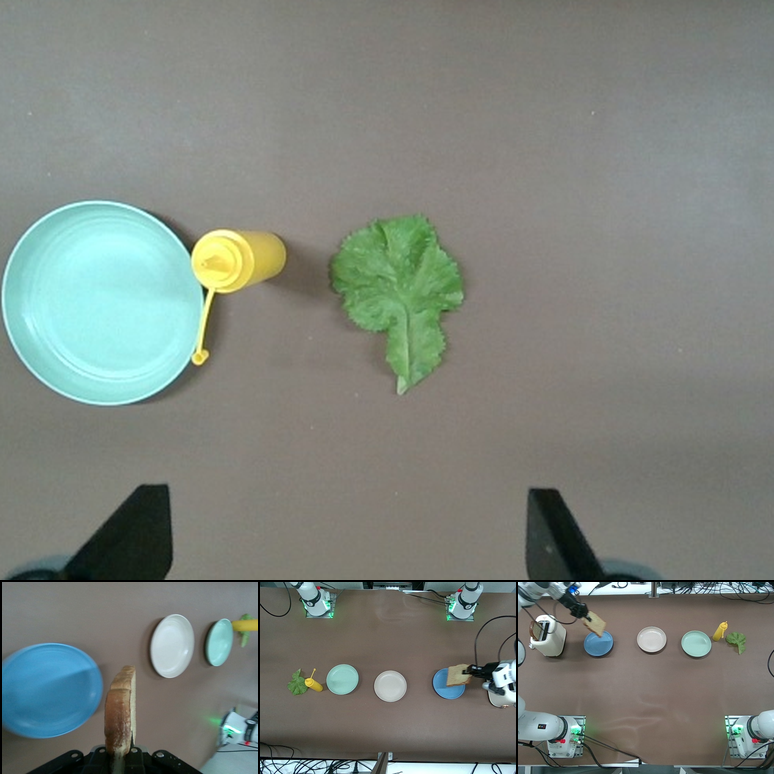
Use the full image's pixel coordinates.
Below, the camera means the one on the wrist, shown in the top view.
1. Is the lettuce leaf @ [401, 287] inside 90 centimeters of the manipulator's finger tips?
yes
